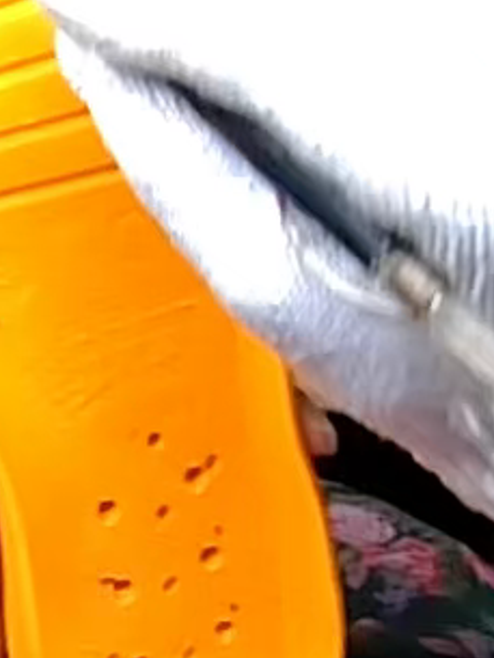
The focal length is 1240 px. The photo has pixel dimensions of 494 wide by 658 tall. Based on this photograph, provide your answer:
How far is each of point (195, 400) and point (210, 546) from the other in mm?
43

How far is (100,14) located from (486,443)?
0.367 ft

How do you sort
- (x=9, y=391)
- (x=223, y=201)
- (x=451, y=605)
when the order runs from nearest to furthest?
(x=223, y=201) < (x=9, y=391) < (x=451, y=605)

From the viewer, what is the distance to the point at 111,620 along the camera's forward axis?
1.093ft

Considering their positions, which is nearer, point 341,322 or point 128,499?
point 341,322

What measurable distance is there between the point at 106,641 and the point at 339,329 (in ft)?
0.481

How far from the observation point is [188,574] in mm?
341

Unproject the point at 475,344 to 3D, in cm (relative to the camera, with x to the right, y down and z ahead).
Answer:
(3.7, 0.2, 20.7)

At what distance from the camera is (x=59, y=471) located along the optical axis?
0.311 m

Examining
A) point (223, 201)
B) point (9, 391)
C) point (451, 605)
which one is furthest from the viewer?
point (451, 605)

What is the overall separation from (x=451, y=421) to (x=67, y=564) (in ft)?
0.407

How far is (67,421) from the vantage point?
31.0 centimetres

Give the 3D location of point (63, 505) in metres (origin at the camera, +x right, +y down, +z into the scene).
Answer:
(-0.046, 0.045, 0.315)

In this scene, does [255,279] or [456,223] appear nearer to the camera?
[456,223]

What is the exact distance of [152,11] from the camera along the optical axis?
209 mm

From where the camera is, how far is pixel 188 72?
0.204m

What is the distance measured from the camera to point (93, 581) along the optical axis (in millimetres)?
328

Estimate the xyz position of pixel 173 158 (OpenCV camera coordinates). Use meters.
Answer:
(-0.013, -0.031, 0.225)

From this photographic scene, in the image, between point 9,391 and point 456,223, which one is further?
point 9,391

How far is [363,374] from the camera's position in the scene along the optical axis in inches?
9.18

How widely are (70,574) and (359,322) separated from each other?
134mm

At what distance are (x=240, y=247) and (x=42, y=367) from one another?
96 millimetres

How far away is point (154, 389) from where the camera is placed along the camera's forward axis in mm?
322
